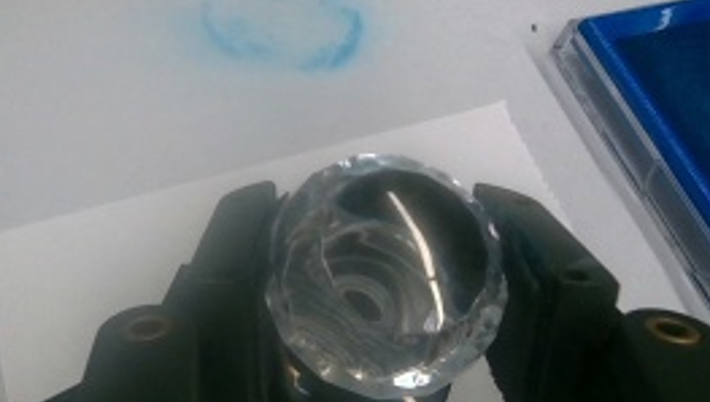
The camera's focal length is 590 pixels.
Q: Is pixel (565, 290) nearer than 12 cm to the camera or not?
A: yes
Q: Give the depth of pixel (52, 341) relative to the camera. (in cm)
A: 12.5
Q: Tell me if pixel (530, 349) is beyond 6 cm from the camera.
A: yes
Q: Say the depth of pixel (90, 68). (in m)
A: 0.157
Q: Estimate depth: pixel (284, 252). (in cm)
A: 8.8
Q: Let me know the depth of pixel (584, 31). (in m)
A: 0.182
